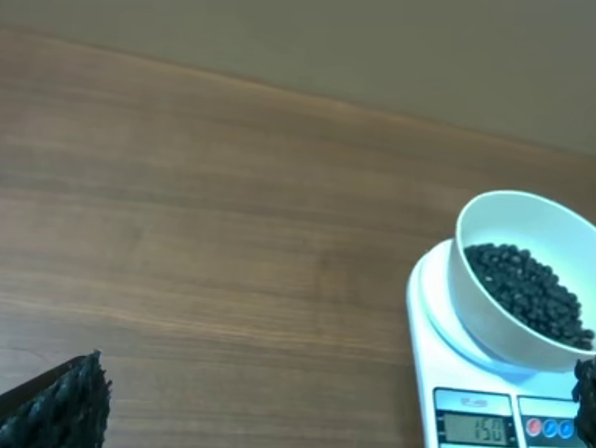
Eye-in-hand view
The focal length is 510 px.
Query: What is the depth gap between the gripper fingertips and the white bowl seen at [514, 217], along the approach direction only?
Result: around 35.4 cm
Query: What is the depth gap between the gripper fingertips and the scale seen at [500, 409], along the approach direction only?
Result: around 21.5 cm
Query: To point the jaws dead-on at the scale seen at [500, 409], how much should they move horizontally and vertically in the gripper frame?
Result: 11.4 cm right, 24.2 cm down
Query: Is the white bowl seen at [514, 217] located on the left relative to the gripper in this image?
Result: nope
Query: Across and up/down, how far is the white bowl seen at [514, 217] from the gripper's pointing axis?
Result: 14.9 cm right, 14.5 cm down
